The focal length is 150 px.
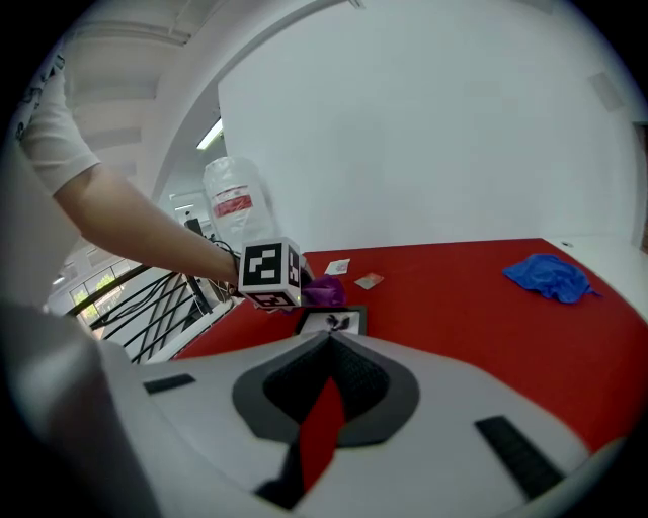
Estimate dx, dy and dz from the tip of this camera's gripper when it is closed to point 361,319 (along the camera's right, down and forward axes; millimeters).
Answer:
(81, 77, 197)

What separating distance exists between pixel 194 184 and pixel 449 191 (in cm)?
485.6

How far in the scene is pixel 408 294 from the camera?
0.35 m

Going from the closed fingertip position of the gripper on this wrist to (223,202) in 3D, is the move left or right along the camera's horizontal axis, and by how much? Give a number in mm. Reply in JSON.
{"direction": "left", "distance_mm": 437}

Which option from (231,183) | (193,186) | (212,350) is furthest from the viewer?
(193,186)

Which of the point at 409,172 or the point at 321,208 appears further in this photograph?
the point at 321,208

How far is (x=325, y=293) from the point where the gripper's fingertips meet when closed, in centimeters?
19.4

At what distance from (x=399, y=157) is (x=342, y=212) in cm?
33.1

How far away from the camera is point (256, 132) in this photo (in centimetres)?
66.1

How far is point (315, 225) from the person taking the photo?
0.76 m

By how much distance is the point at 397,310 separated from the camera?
31.4cm

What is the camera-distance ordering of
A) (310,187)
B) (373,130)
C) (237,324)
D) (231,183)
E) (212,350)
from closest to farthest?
(212,350)
(237,324)
(373,130)
(231,183)
(310,187)

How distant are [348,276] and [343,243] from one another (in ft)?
0.89

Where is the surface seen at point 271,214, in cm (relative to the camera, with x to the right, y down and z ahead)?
(-31.8, -24.6, 84.2)

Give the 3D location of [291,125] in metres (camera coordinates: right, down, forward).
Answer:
(-0.169, -0.629, 0.588)

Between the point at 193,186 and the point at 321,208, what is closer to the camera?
the point at 321,208

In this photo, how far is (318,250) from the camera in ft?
2.67

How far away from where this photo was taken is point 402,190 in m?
0.54

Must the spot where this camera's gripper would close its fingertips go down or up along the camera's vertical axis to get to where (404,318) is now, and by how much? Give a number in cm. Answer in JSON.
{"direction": "down", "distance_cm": 7.5}

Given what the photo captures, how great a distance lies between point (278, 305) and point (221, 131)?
140.91 inches

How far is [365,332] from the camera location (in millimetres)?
268

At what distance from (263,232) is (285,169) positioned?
336 millimetres

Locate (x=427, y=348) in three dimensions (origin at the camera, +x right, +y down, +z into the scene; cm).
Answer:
(17.3, 15.6, 21.0)

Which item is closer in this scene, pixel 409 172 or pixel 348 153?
pixel 409 172

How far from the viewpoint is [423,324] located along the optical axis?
25.9cm

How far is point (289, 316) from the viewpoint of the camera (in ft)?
1.24

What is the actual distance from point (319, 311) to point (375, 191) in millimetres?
509
